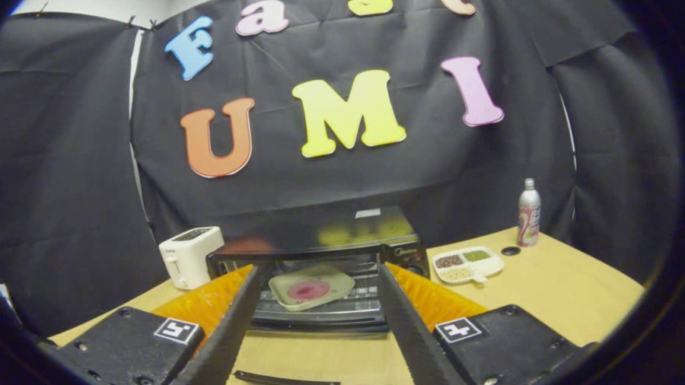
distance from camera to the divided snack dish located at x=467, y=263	20.3 inches
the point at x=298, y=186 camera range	32.3 inches
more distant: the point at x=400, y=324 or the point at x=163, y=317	The point at x=400, y=324
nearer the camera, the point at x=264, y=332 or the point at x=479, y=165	The point at x=264, y=332
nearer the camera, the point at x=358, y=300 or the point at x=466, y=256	The point at x=358, y=300
